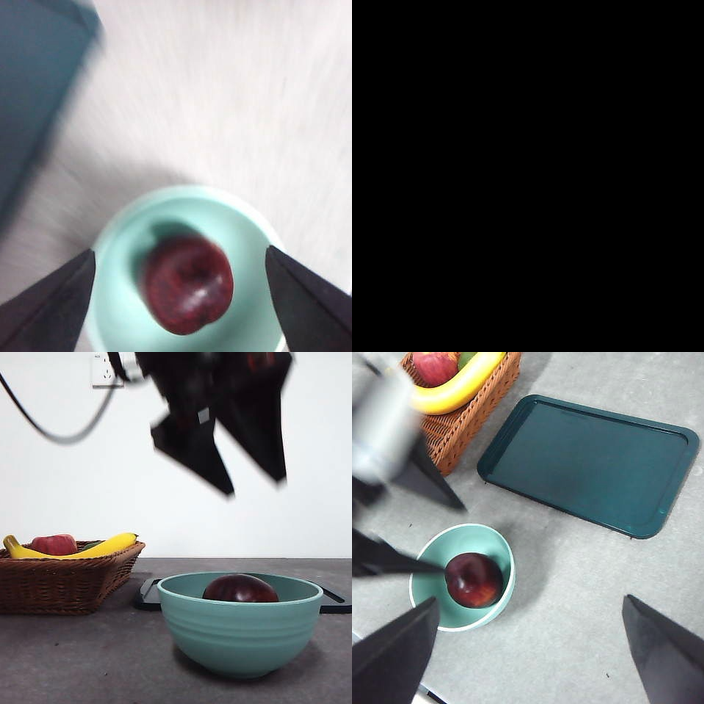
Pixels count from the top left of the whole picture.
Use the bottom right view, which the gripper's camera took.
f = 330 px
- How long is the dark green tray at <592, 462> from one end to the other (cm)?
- 27.0 cm.
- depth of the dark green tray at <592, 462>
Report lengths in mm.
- 439 mm.
